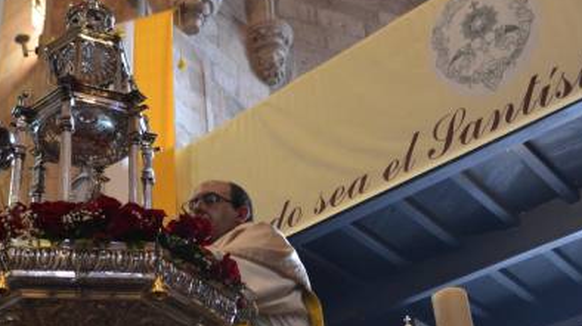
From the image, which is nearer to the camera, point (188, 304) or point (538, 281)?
point (188, 304)

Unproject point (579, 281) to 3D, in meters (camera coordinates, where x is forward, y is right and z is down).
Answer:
(6.23, 1.81, 0.75)

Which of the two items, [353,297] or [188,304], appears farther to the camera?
[353,297]

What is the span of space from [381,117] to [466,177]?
589 millimetres

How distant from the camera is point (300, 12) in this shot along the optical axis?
29.1ft

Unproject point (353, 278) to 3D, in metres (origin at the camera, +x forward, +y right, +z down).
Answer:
(5.99, 0.39, 0.71)

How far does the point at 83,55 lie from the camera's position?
3.31 meters

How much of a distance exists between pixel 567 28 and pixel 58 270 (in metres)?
3.00

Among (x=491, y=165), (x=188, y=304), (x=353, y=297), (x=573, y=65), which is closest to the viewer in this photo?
(x=188, y=304)

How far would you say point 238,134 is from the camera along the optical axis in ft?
18.1

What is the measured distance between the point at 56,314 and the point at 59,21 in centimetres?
429

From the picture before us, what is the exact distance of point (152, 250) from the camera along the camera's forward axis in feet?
7.32

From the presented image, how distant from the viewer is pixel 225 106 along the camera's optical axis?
23.0ft

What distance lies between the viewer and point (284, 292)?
292 cm

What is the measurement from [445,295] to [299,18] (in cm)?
604

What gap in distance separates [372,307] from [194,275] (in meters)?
3.78

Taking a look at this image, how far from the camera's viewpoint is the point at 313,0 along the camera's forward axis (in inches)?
356

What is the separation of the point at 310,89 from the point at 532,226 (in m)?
1.46

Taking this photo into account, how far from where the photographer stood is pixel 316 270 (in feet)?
19.5

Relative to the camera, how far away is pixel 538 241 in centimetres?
543

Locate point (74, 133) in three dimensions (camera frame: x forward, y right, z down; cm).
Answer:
(327, -74, -10)

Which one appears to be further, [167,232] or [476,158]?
[476,158]

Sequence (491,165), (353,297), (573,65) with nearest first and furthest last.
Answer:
(573,65), (491,165), (353,297)
